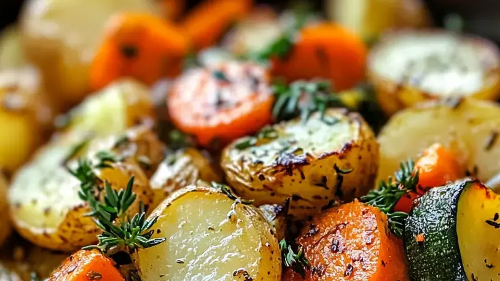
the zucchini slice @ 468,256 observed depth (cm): 27.7
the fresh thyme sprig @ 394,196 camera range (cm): 29.1
